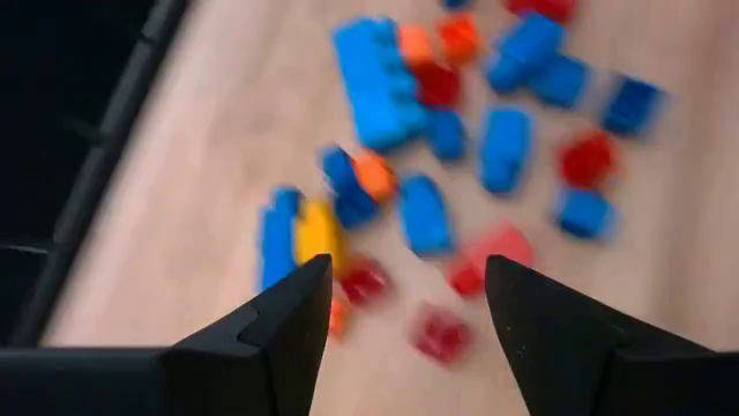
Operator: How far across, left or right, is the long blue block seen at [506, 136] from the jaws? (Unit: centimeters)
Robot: right: 8.3 cm
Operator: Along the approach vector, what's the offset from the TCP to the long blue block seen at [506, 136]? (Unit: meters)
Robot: approx. 0.168 m
